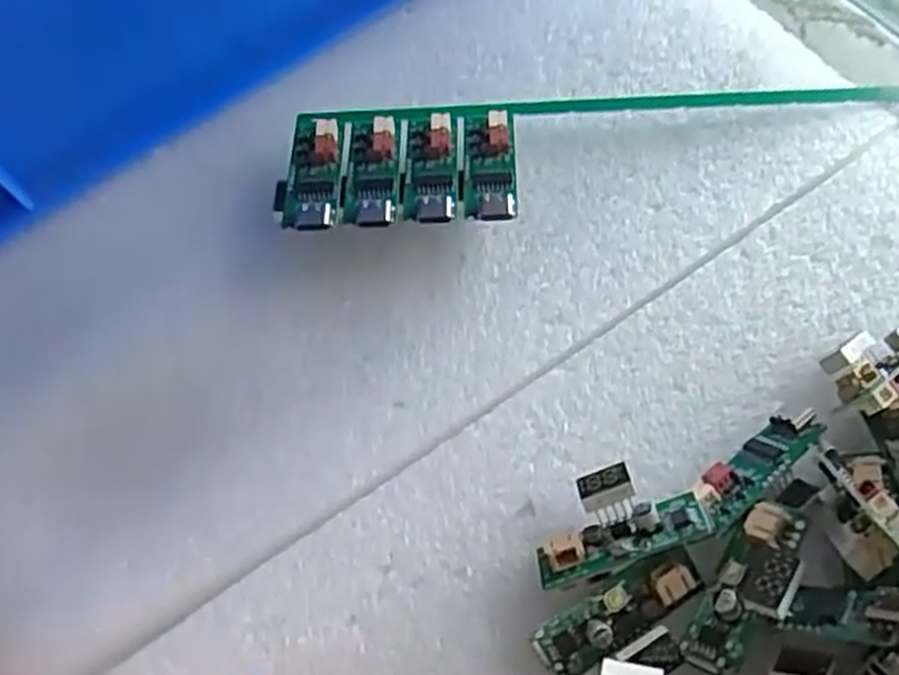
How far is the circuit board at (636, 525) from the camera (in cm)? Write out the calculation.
Edge pixels: (539, 578), (707, 511)
True size ≈ 4.0 cm
Size in the image = √((707 - 539)² + (578 - 511)²) = 181 px
Focal length ≈ 860 px
Depth = focal length × true size / size in the image = 860 × 4.0 / 181 = 19.0 cm
